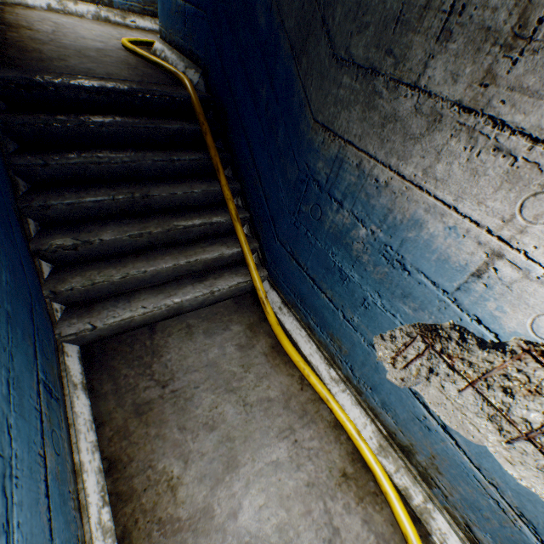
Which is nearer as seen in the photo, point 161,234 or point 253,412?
point 253,412

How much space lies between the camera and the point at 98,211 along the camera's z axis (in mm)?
2121

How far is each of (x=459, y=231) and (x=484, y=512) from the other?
1.49 m

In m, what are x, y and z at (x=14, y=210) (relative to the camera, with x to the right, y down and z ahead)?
(-1.62, -0.39, 1.71)

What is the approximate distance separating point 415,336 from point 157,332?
1859 millimetres

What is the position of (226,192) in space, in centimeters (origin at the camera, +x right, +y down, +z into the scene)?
(-43, -75, 256)

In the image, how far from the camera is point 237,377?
2088 mm

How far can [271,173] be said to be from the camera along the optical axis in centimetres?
224

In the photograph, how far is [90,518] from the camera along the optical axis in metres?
1.31

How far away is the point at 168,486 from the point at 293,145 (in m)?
2.29

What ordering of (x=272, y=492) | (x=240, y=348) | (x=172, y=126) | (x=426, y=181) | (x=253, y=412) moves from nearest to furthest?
(x=426, y=181) < (x=272, y=492) < (x=253, y=412) < (x=240, y=348) < (x=172, y=126)

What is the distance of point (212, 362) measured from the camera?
2.13m

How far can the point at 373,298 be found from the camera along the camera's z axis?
169 cm

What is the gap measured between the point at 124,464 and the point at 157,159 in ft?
7.34

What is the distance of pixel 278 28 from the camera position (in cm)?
179

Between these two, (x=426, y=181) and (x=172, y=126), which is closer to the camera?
(x=426, y=181)

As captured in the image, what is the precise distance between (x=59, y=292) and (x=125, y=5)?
5277 millimetres

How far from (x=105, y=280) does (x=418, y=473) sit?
2.50 m

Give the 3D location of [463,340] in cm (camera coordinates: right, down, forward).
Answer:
(92, 33, 130)

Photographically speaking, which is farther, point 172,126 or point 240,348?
point 172,126

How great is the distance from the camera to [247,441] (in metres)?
1.80

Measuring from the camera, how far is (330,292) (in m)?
2.00

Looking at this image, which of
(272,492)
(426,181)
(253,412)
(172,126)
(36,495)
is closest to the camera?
(36,495)
